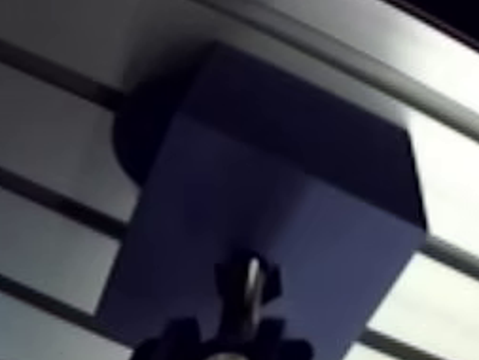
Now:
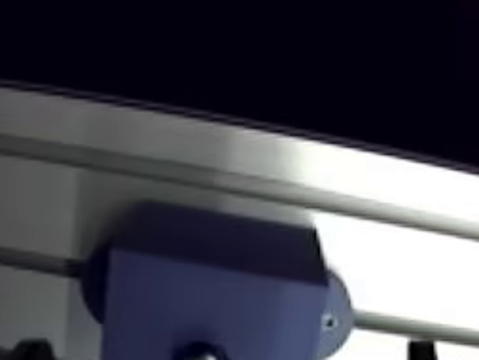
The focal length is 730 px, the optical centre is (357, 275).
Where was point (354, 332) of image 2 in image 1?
[416, 258]
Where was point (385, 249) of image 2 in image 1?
[475, 174]
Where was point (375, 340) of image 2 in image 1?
[435, 271]
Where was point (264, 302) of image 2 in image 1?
[345, 219]
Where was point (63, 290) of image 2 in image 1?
[90, 120]
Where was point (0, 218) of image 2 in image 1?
[35, 18]
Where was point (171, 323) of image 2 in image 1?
[224, 213]
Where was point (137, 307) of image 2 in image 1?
[187, 184]
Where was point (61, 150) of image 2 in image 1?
out of view
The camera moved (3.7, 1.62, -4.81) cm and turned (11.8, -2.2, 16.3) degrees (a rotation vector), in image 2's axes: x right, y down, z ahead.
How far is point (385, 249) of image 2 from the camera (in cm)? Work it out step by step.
Same point in image 1: (475, 174)
Lens distortion: small
Corrected for the turn = (475, 174) rotated by (-11.8, 2.2, -16.3) degrees = (490, 290)
Shift in x = 490 - 385 = 105 px
Pixels from centre = 490 - 357 = 133 px
Depth = (focal length * move right - pixels from centre * move ahead) / shift = (730 * 3.7 - 133 * (-4.81)) / 105 = (2701 - (-639.73)) / 105 = 3340.73 / 105 = 31.8 cm
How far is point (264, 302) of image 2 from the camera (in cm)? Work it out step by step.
Same point in image 1: (345, 219)
Lens distortion: small
Corrected for the turn = (345, 219) rotated by (-11.8, 2.2, -16.3) degrees = (379, 370)
Shift in x = 379 - 264 = 115 px
Pixels from centre = 379 - 357 = 22 px
Depth = (focal length * move right - pixels from centre * move ahead) / shift = (730 * 3.7 - 22 * (-4.81)) / 115 = (2701 - (-105.82)) / 115 = 2806.82 / 115 = 24.4 cm
